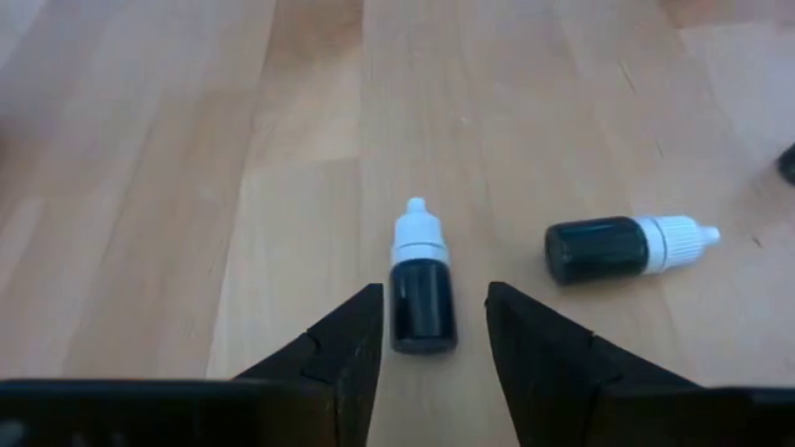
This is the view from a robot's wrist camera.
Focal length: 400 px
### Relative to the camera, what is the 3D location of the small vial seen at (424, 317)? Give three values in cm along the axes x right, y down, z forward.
(0.6, 2.4, 10.8)

